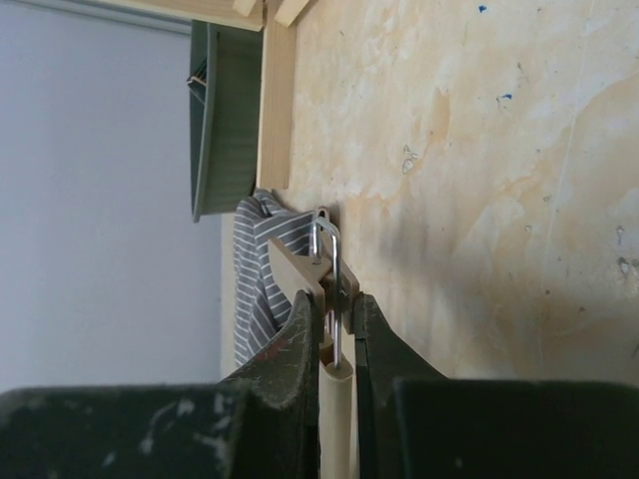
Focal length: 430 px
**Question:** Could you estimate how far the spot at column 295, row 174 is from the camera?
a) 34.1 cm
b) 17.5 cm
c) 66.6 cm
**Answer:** a

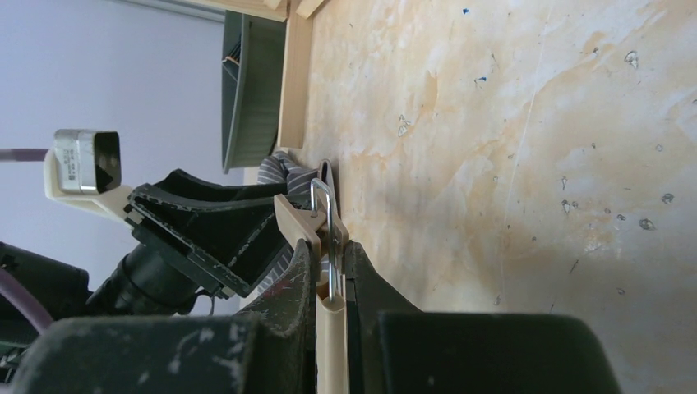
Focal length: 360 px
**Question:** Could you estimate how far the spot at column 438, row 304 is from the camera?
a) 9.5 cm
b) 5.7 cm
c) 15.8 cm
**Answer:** c

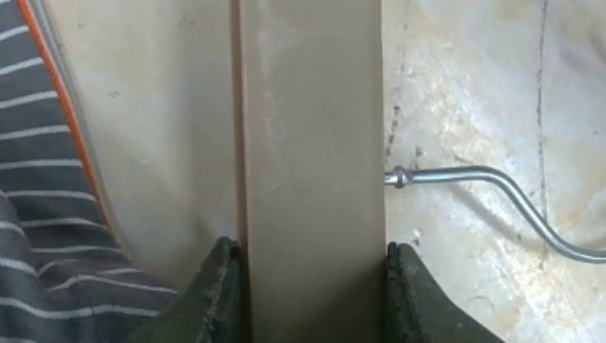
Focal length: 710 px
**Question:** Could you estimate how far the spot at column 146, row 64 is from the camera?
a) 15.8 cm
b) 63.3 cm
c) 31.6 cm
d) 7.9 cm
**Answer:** a

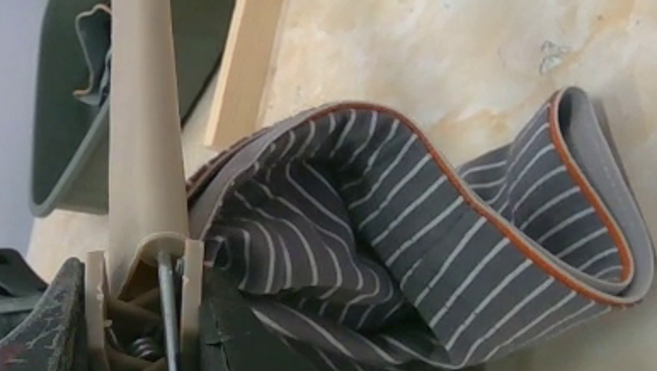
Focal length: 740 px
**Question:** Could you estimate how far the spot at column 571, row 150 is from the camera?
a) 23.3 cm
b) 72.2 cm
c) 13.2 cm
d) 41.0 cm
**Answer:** a

